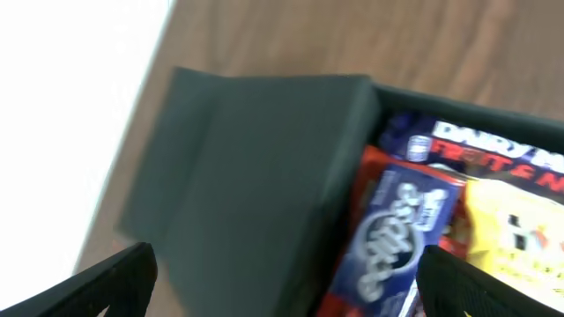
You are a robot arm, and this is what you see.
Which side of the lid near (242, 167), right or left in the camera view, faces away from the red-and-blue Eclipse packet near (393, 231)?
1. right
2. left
2. left
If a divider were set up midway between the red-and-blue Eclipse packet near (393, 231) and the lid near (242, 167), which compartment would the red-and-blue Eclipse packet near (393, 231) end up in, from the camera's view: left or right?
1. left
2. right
2. right
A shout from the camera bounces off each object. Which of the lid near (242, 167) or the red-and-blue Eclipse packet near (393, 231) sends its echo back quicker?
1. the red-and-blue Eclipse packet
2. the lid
1. the red-and-blue Eclipse packet
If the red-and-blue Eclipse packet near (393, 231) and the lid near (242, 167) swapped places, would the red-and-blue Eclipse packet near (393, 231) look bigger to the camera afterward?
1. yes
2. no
2. no
